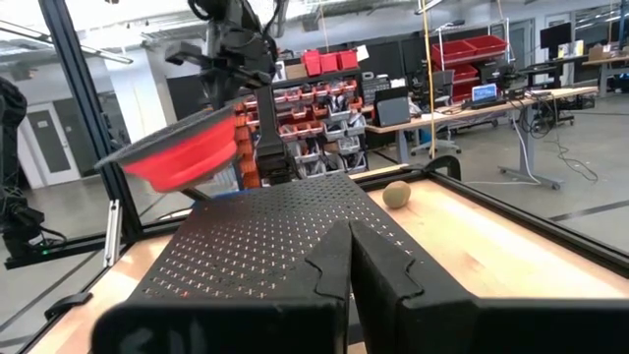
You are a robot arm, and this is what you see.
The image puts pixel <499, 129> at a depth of 4.90m.
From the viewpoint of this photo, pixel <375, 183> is 0.79m away.
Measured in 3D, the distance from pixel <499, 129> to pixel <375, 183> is 4.98m.
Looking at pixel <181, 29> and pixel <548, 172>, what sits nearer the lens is pixel <548, 172>.
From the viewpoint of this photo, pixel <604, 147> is 3.23m away.
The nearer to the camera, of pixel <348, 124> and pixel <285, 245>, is pixel <285, 245>.
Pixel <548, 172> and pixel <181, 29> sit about 5.03m from each other.
